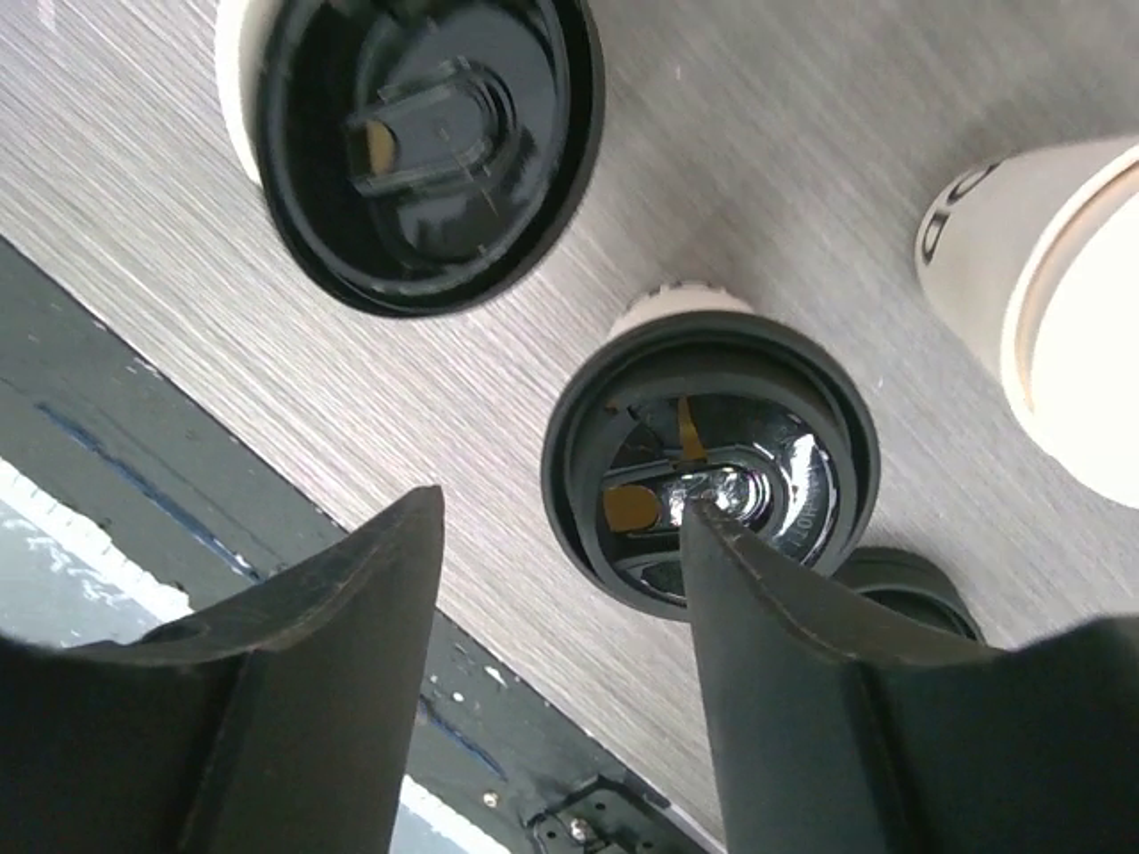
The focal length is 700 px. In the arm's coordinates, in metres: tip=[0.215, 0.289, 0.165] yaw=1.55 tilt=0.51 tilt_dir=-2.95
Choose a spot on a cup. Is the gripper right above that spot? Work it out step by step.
Cup: at (702, 401)
Going straight down, the gripper lands at: (574, 457)
Gap right in the picture: about 0.030 m
Gap up in the picture: about 0.017 m
Picture right, in the arm's axes = (cos(yaw), sin(yaw)) = (cos(1.55), sin(1.55)) = (0.021, 1.000)
Picture up, in the arm's axes = (-sin(yaw), cos(yaw)) = (-1.000, 0.021)
Move = gap right * picture right + gap up * picture up = 0.030 * (0.021, 1.000) + 0.017 * (-1.000, 0.021) = (-0.016, 0.030) m
Target = tip + move = (0.215, 0.289) + (-0.016, 0.030) = (0.199, 0.319) m
Length of the move = sqrt((-0.016)^2 + 0.030^2) = 0.034 m
Lined up (within 0.02 m)? 0.034 >= 0.02, so no
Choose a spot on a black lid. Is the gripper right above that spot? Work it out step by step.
Black lid: at (429, 128)
Going straight down, the gripper lands at: (574, 457)
Gap right in the picture: about -0.037 m
Gap up in the picture: about 0.076 m
Picture right, in the arm's axes = (cos(yaw), sin(yaw)) = (cos(1.55), sin(1.55)) = (0.021, 1.000)
Picture up, in the arm's axes = (-sin(yaw), cos(yaw)) = (-1.000, 0.021)
Move = gap right * picture right + gap up * picture up = -0.037 * (0.021, 1.000) + 0.076 * (-1.000, 0.021) = (-0.077, -0.035) m
Target = tip + move = (0.215, 0.289) + (-0.077, -0.035) = (0.138, 0.254) m
Length of the move = sqrt((-0.077)^2 + (-0.035)^2) = 0.085 m
Lined up (within 0.02 m)? 0.085 >= 0.02, so no
